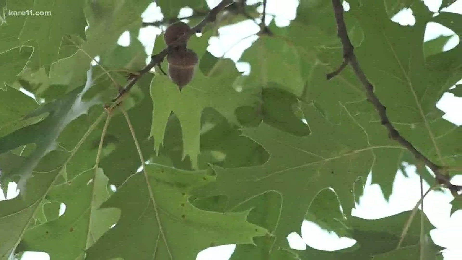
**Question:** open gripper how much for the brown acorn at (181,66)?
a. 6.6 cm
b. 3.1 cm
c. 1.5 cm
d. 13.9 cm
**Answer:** c. 1.5 cm

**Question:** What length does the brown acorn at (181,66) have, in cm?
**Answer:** 2.3 cm

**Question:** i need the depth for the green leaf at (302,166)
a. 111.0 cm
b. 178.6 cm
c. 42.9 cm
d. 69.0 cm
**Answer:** c. 42.9 cm

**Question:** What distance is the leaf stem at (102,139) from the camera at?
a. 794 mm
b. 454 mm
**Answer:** b. 454 mm

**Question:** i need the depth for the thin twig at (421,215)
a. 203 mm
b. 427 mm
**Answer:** b. 427 mm

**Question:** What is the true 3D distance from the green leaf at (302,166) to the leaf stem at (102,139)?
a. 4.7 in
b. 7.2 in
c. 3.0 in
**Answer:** a. 4.7 in

